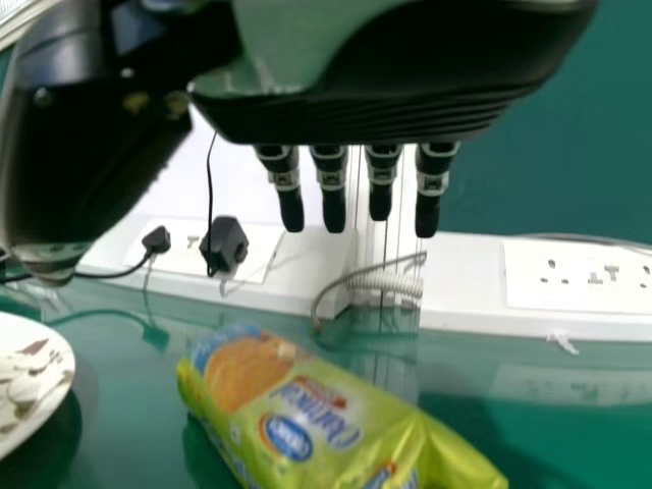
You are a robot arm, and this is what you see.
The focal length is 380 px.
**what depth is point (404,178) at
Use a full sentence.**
Along the camera's viewing axis, point (404,178) is 0.476m out.

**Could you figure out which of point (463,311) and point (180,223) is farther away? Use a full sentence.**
Of point (463,311) and point (180,223), the more distant from the viewpoint is point (180,223).

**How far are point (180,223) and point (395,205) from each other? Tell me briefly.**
Straight-line distance, point (180,223) to point (395,205): 0.289m.

